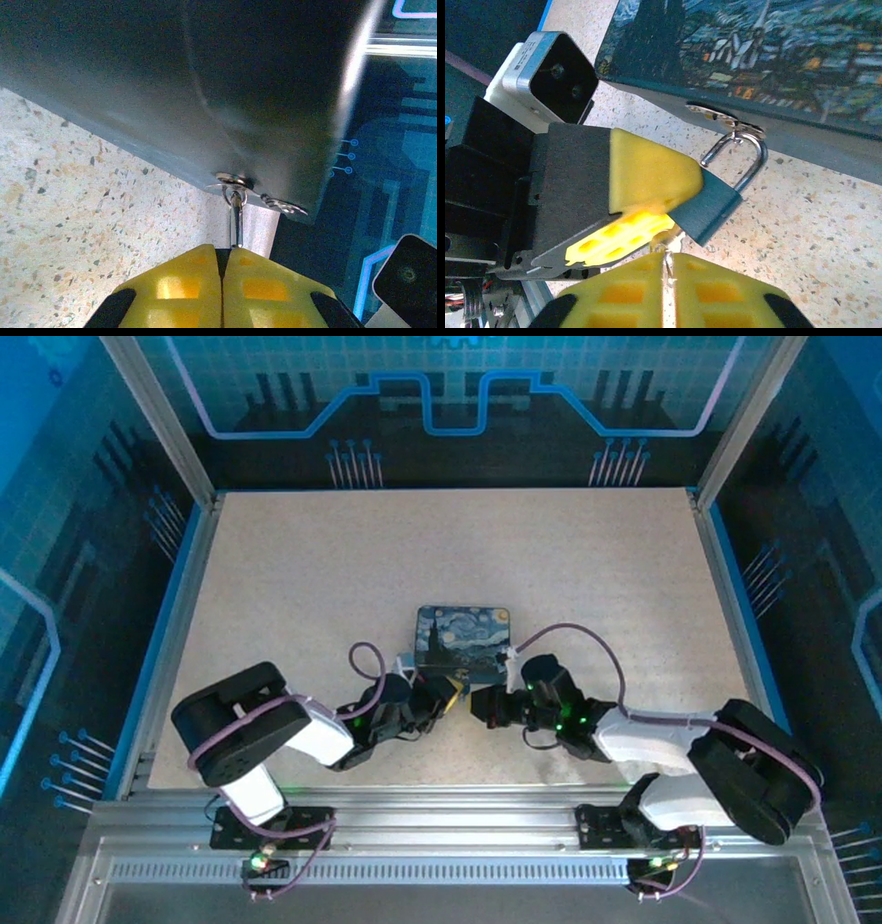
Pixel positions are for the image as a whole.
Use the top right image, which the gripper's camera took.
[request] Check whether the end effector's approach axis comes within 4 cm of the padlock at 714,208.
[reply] Yes
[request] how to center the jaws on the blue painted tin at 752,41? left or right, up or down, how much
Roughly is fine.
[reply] 3 cm to the right, 7 cm up
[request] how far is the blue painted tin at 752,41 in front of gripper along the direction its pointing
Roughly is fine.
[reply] Approximately 2 cm
